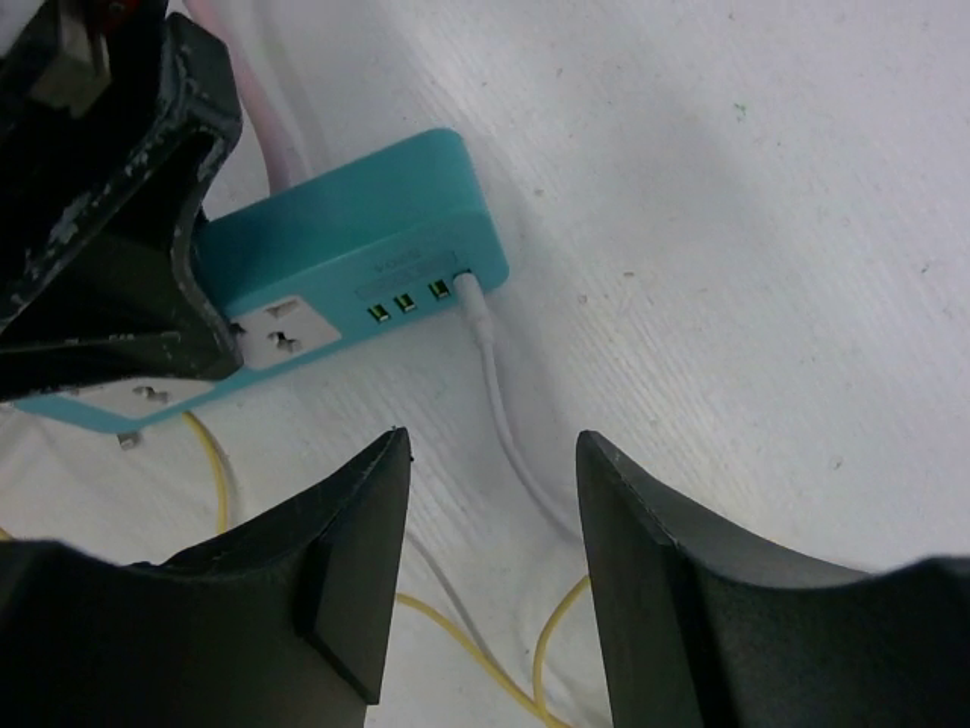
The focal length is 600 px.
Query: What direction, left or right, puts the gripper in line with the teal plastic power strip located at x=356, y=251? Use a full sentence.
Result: To grasp the teal plastic power strip located at x=356, y=251, the jaws have to slide left.
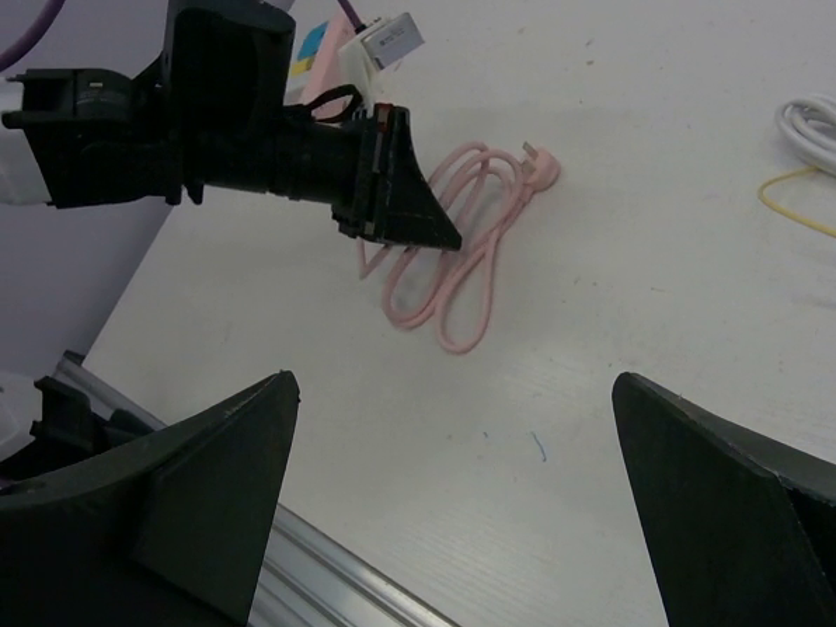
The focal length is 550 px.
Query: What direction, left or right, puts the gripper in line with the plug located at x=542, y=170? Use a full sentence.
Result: To grasp the plug located at x=542, y=170, the jaws have to slide right.
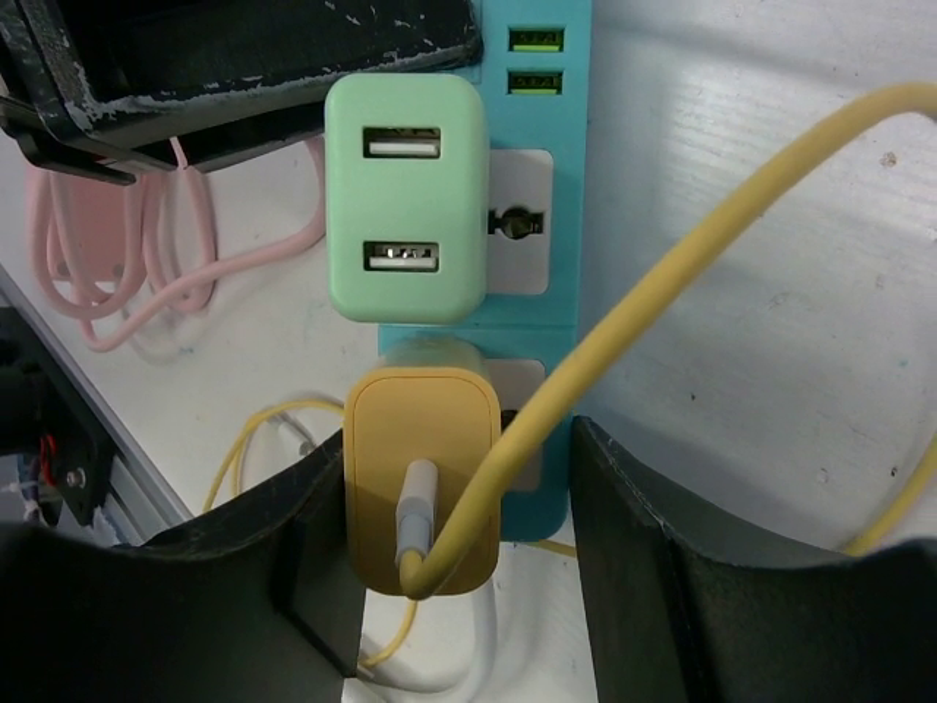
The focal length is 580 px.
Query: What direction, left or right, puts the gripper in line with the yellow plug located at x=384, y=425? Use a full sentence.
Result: To grasp the yellow plug located at x=384, y=425, the jaws have to slide left.
